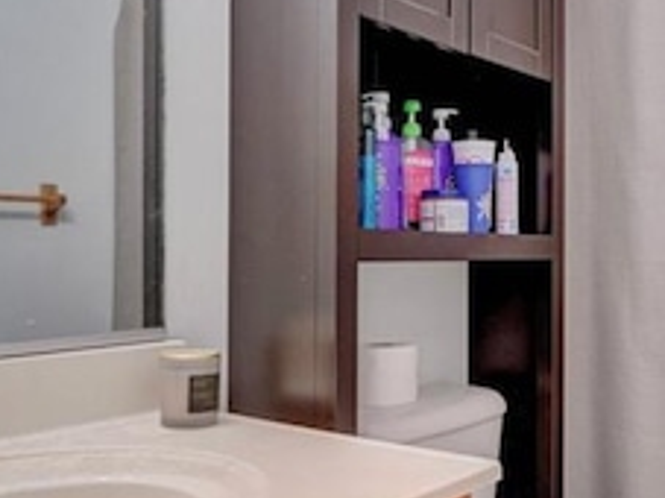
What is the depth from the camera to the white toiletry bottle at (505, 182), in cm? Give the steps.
Edge pixels: (507, 141), (507, 235)
Actual span parallel to the image plane ≈ 18.2 cm
Span in pixels = 235 - 141 = 94 px
Focal length ≈ 770 px
Depth = focal length * actual span / span in pixels = 770 * 18.2 / 94 = 149.1 cm
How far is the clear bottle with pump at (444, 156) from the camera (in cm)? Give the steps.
Edge pixels: (445, 107), (442, 194)
Actual span parallel to the image plane ≈ 15.8 cm
Span in pixels = sqrt((445 - 442)^2 + (194 - 107)^2) = 87 px
Depth = focal length * actual span / span in pixels = 770 * 15.8 / 87 = 139.8 cm
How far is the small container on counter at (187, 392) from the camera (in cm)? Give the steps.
Edge pixels: (191, 347), (191, 427)
Actual span parallel to the image plane ≈ 10.9 cm
Span in pixels = 427 - 347 = 80 px
Depth = focal length * actual span / span in pixels = 770 * 10.9 / 80 = 104.9 cm
